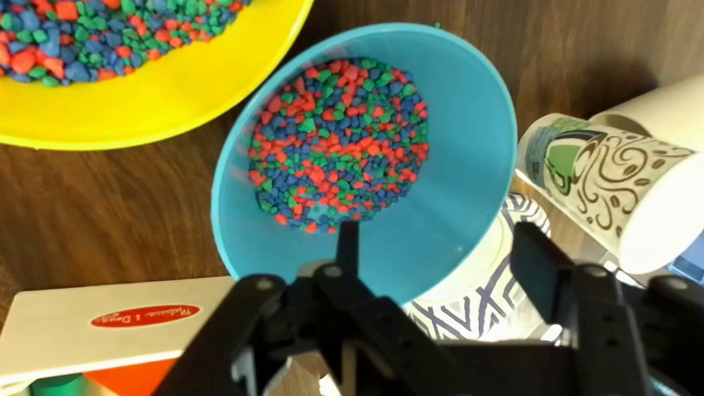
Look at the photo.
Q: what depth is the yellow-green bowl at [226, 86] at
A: The distance from the camera to the yellow-green bowl at [226, 86] is 17.8 centimetres.
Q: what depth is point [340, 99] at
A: The distance from the camera to point [340, 99] is 24.8 centimetres.
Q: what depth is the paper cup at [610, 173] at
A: The distance from the camera to the paper cup at [610, 173] is 26.5 centimetres.
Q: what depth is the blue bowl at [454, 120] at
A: The distance from the camera to the blue bowl at [454, 120] is 27.0 centimetres.
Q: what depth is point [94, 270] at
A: The distance from the camera to point [94, 270] is 25.7 centimetres.
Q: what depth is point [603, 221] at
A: The distance from the camera to point [603, 221] is 26.9 centimetres.
